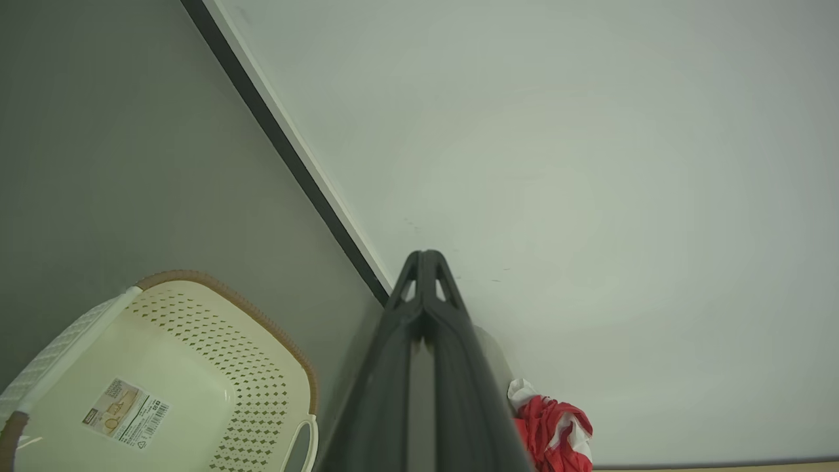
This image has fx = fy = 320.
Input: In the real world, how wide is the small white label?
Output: 81 mm
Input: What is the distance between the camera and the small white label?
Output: 372 mm
